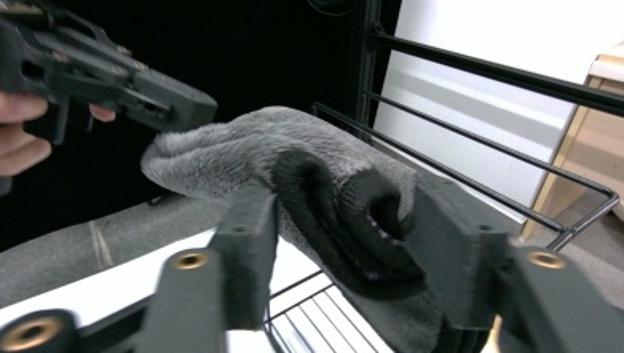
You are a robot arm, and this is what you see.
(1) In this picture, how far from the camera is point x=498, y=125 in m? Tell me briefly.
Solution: 1.3 m.
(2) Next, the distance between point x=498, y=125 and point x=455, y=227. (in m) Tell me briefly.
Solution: I get 1.4 m.
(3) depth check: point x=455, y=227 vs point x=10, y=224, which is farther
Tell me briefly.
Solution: Point x=10, y=224 is deeper.
